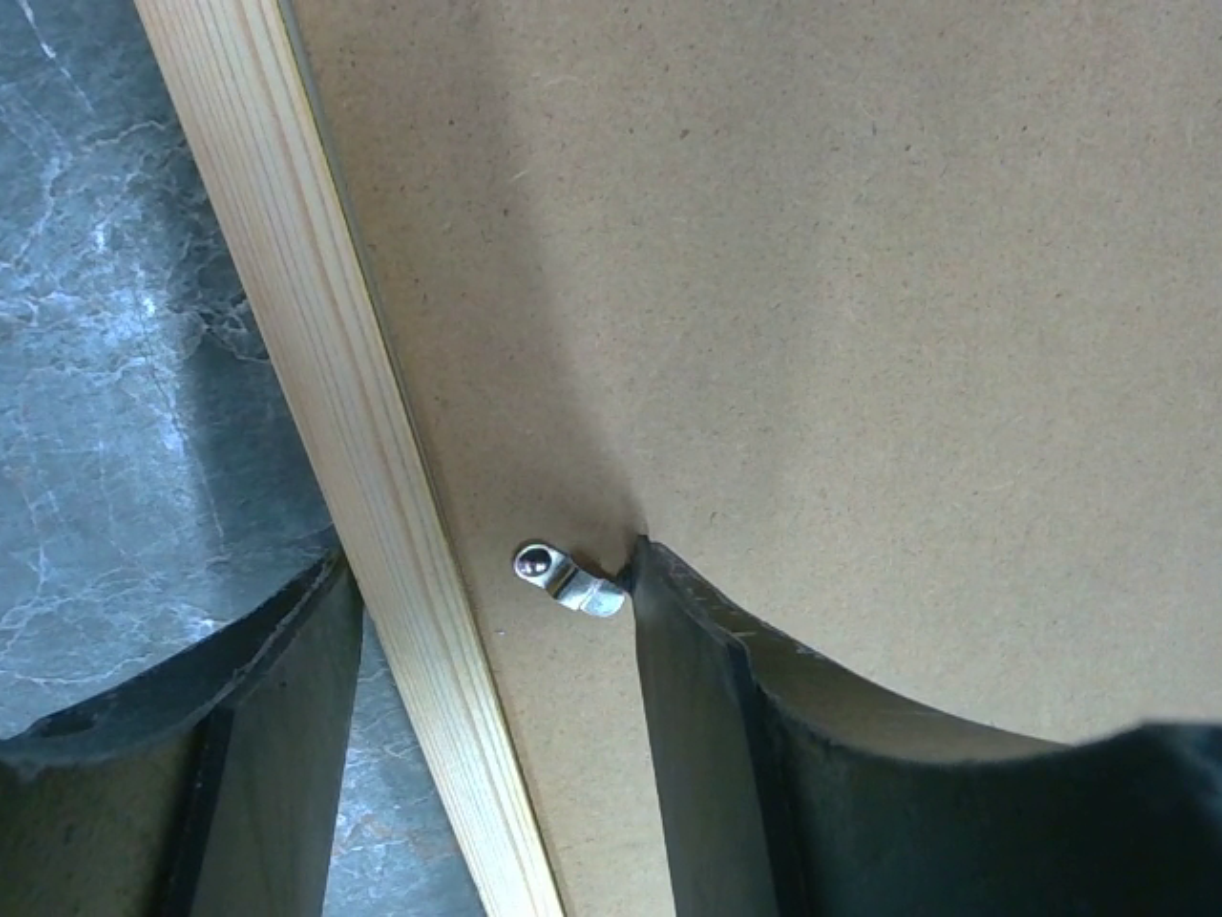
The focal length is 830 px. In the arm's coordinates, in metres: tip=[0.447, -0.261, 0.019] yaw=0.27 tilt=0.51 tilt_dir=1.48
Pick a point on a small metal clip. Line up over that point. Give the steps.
Small metal clip: pixel (545, 564)
Where the gripper would land: (496, 556)
Gap right in the picture ≈ 0.009 m
Gap up in the picture ≈ -0.001 m
Picture right, in the arm's axes = (cos(yaw), sin(yaw)) = (cos(0.27), sin(0.27)) = (0.964, 0.267)
Picture up, in the arm's axes = (-sin(yaw), cos(yaw)) = (-0.267, 0.964)
Move = gap right × picture right + gap up × picture up = 0.009 × (0.964, 0.267) + (-0.001) × (-0.267, 0.964) = (0.009, 0.001) m
New position = tip + move = (0.447, -0.261) + (0.009, 0.001) = (0.456, -0.260) m
Distance to move = √(0.009² + 0.001²) = 0.009 m
Lined up before moving (within 0.02 m)? 0.009 < 0.02, so yes
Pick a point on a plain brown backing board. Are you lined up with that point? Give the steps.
Plain brown backing board: pixel (837, 266)
Where the gripper would land: (496, 556)
Gap right in the picture ≈ 0.057 m
Gap up in the picture ≈ 0.052 m
Picture right, in the arm's axes = (cos(yaw), sin(yaw)) = (cos(0.27), sin(0.27)) = (0.964, 0.267)
Picture up, in the arm's axes = (-sin(yaw), cos(yaw)) = (-0.267, 0.964)
Move = gap right × picture right + gap up × picture up = 0.057 × (0.964, 0.267) + 0.052 × (-0.267, 0.964) = (0.041, 0.065) m
New position = tip + move = (0.447, -0.261) + (0.041, 0.065) = (0.488, -0.196) m
Distance to move = √(0.041² + 0.065²) = 0.077 m
Lined up (within 0.02 m)? 0.077 ≥ 0.02, so no
